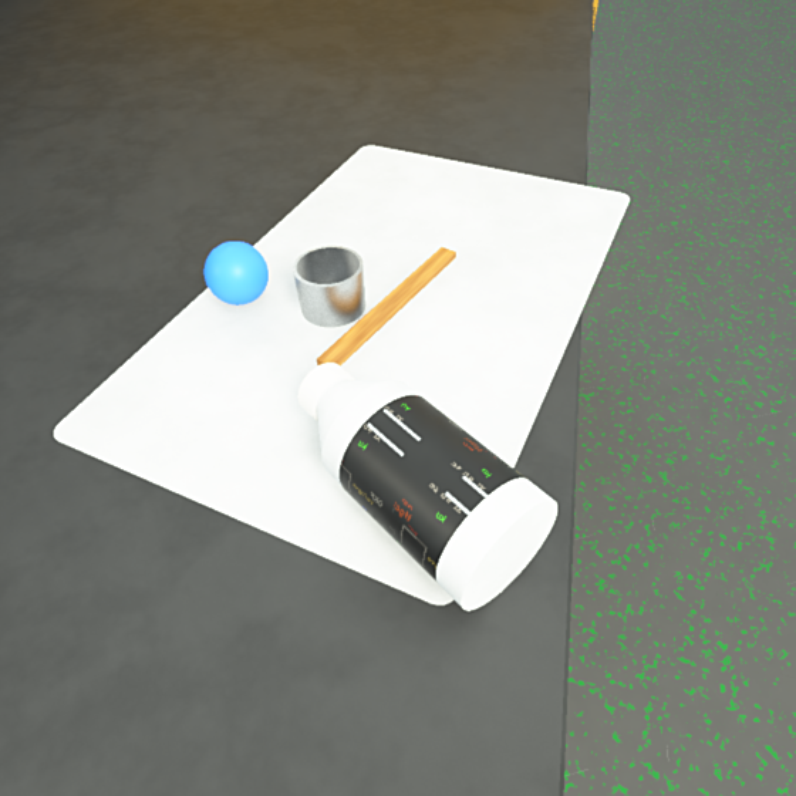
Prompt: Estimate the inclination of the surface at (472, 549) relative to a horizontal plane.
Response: 42°

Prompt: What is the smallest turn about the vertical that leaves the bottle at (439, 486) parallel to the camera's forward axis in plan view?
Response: 39°

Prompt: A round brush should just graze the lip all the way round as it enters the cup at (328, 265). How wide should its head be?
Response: 4.1 cm

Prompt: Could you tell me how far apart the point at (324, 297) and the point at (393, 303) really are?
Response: 5.0 cm

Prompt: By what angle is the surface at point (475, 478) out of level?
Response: 3°

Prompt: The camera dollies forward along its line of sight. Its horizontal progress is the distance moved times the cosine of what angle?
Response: 47°

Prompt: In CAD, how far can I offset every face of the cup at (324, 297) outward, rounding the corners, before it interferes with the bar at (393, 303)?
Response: 0.6 cm

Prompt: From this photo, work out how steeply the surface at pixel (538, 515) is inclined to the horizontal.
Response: 90°

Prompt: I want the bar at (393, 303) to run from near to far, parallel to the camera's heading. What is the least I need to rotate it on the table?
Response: 37°

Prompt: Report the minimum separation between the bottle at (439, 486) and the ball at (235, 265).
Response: 11.3 cm

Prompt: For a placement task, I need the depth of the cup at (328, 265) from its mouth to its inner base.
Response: 3.1 cm

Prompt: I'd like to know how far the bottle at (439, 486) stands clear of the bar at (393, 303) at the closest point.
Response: 3.7 cm

